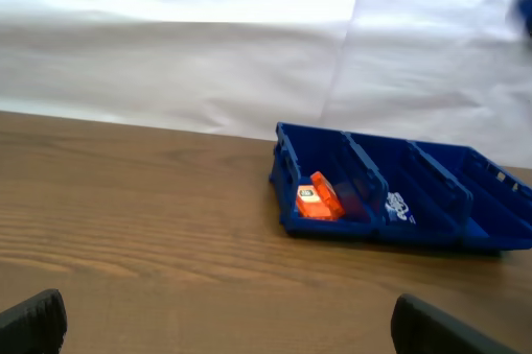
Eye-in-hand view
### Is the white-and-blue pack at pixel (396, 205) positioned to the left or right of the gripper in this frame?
Right.

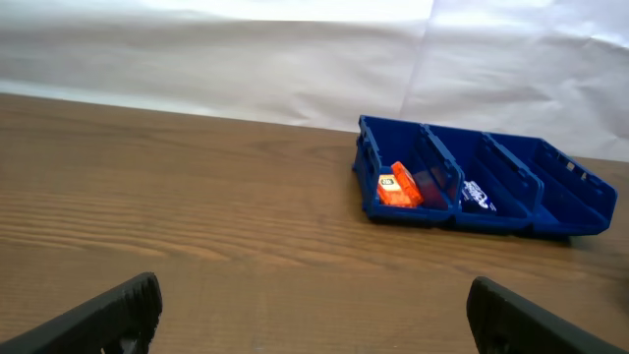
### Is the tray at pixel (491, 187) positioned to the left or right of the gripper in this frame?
Right.

